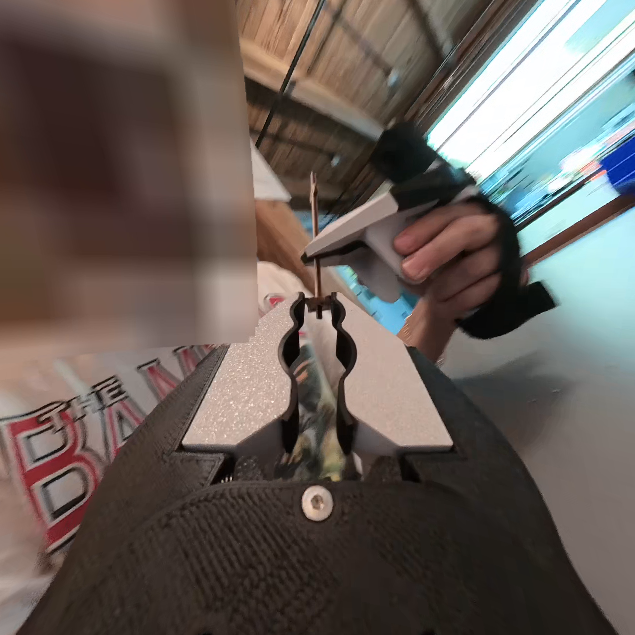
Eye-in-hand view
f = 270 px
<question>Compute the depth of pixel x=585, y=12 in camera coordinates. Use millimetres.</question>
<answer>About 3737 mm</answer>
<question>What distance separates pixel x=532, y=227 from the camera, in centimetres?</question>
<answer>About 115.8 cm</answer>
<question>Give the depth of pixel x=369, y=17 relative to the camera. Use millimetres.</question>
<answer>About 2875 mm</answer>
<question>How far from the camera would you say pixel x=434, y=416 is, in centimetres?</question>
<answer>About 7.0 cm</answer>
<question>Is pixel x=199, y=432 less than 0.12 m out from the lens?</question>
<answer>Yes</answer>
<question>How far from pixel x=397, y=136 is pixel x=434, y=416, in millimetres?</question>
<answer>About 247 mm</answer>
